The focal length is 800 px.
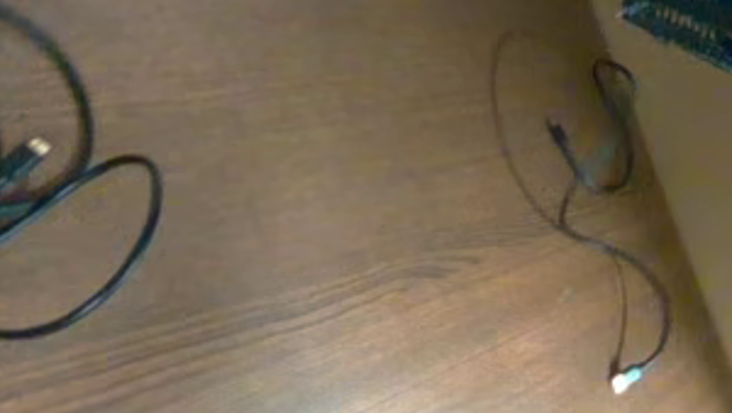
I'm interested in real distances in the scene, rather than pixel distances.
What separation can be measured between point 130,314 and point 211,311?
0.054 m

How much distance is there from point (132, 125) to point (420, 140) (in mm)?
263

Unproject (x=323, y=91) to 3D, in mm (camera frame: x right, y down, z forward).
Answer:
(-33, -91, 653)

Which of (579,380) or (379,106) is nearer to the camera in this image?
(379,106)

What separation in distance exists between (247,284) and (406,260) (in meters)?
0.152

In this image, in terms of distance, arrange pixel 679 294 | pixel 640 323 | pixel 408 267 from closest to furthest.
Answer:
pixel 408 267 → pixel 640 323 → pixel 679 294

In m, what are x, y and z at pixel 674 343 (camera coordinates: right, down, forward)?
(0.348, 0.154, 0.862)

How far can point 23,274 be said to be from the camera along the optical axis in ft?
1.516

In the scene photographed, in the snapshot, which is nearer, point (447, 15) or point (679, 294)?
point (447, 15)

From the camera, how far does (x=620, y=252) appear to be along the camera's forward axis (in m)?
0.850

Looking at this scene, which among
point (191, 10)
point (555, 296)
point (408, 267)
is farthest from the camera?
point (555, 296)

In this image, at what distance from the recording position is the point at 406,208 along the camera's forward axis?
2.191 feet

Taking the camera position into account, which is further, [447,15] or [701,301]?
[701,301]

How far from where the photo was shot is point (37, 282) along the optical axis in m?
0.465

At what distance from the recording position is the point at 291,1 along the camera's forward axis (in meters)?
0.665

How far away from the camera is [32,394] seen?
0.442 meters

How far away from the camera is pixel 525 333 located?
2.331ft

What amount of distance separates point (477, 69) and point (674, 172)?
32.2 cm

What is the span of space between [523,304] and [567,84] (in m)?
0.293

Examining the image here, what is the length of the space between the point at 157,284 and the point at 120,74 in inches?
5.66

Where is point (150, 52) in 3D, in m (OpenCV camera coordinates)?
(-0.146, -0.104, 0.564)

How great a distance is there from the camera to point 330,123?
0.646 metres

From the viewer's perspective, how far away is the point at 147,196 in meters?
0.527
